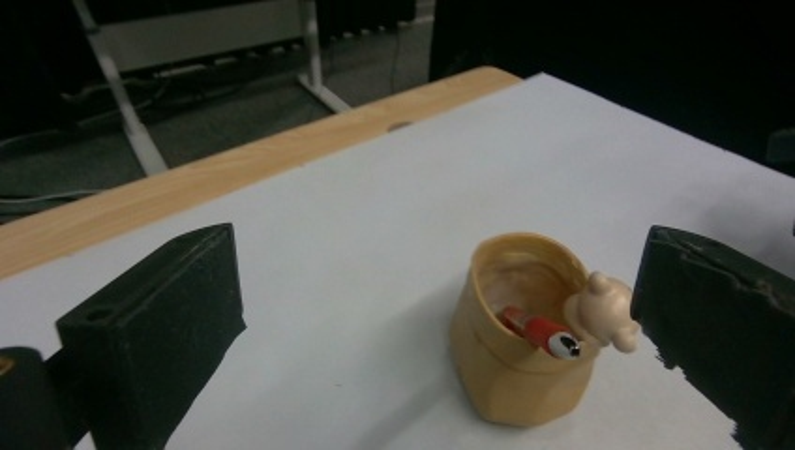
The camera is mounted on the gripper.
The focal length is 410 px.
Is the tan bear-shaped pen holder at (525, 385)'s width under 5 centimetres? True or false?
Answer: false
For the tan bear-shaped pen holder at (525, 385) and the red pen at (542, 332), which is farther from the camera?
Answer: The tan bear-shaped pen holder, by depth.
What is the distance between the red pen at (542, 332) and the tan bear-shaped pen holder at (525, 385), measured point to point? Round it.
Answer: Approximately 2 inches.
